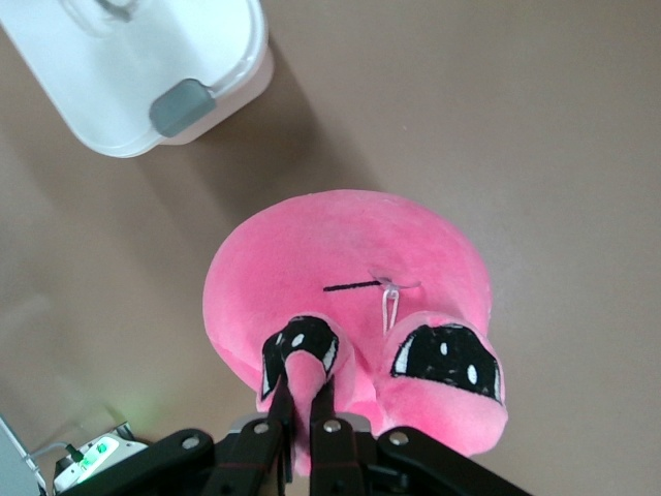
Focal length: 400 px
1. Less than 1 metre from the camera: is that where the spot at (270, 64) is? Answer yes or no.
yes
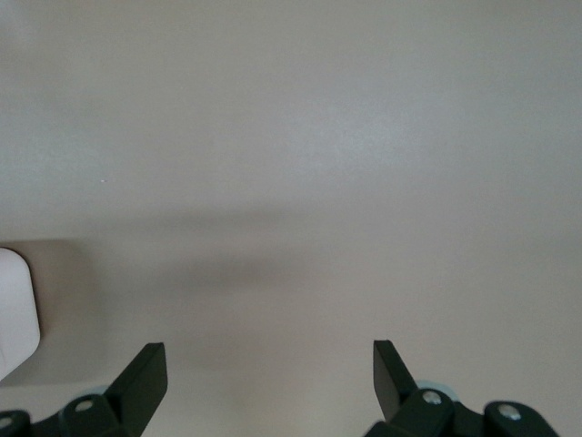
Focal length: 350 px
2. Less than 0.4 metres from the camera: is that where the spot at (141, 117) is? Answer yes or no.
no
